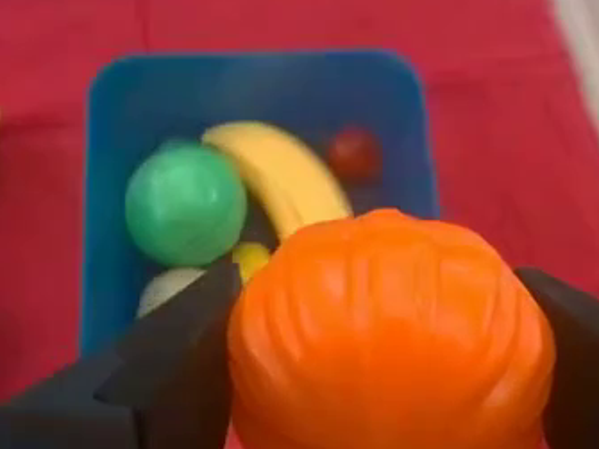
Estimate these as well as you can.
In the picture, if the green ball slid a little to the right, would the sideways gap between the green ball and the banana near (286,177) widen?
no
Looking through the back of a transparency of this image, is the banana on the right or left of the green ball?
left
